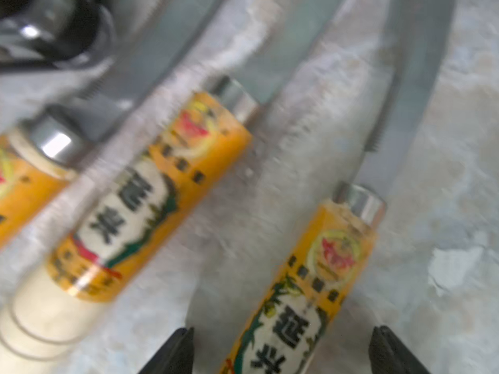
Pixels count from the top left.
The distance between the lens and the yellow-orange label at (165, 182) is 7.6 cm.
The side of the gripper that the yellow-orange label at (165, 182) is on is the left.
In the wrist camera frame, the gripper points at the yellow-orange label at (165, 182) by going up.
